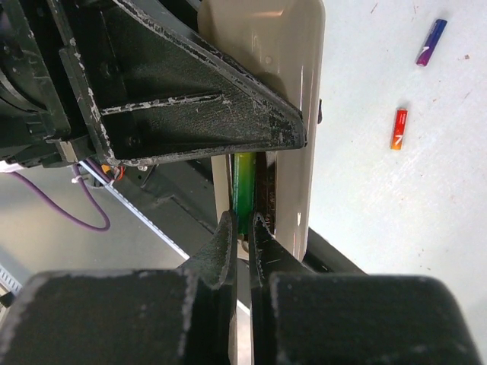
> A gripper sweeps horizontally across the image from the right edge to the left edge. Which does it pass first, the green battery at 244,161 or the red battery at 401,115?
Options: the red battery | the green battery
the red battery
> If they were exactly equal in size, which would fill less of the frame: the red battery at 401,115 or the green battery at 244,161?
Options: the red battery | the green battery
the red battery
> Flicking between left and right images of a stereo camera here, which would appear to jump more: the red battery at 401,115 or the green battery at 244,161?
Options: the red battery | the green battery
the green battery
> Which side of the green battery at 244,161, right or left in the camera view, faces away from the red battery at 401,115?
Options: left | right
left
